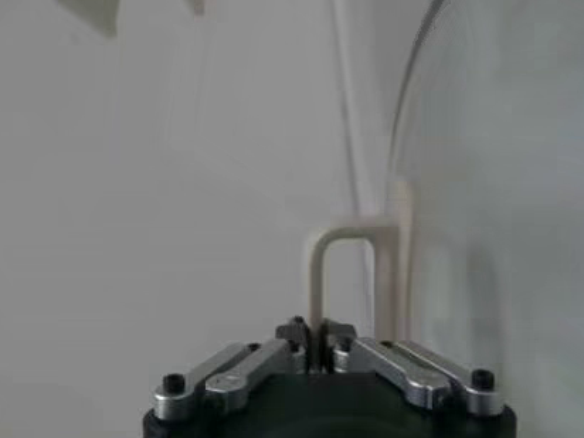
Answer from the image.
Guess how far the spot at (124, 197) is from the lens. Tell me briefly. Depth: 57.3 cm.
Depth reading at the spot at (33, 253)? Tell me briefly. Somewhere near 57.7 cm.
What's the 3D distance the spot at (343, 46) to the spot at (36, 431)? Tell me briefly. About 61.3 cm.
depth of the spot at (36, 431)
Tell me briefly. I'd estimate 59.5 cm.
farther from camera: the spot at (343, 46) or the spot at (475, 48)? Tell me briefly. The more distant is the spot at (343, 46).
